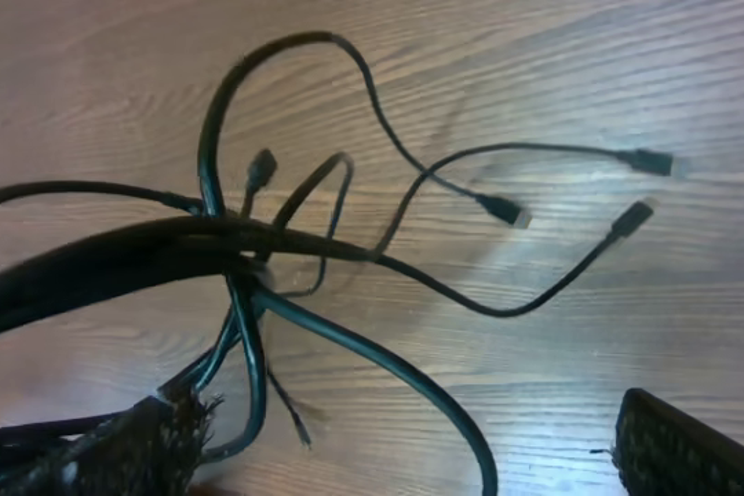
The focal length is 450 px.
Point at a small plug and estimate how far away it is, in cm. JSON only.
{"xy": [500, 207], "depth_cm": 36.9}
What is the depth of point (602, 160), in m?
0.336
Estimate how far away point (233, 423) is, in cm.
51.0
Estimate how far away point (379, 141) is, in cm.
40.6
